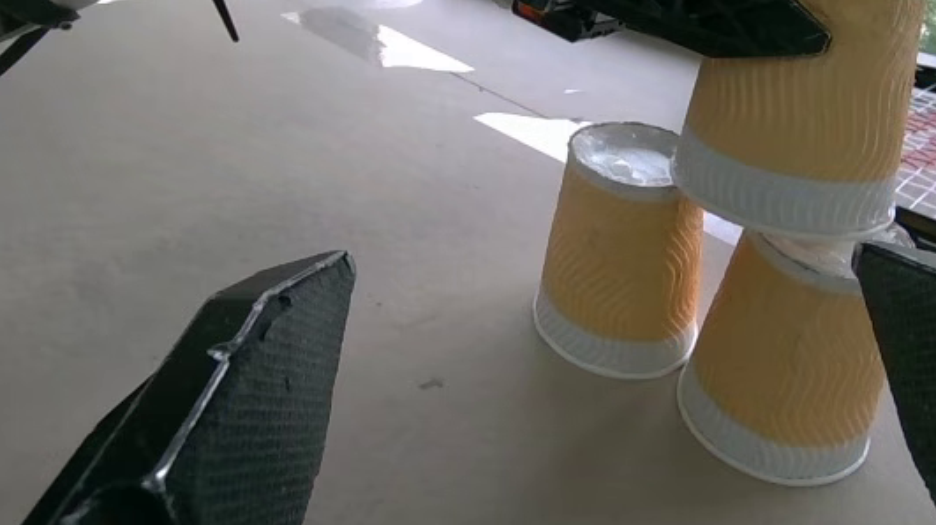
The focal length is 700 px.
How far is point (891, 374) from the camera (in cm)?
9.3
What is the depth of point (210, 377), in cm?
6.6
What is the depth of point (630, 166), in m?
0.263
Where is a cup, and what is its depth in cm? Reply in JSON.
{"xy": [616, 298], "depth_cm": 26.8}
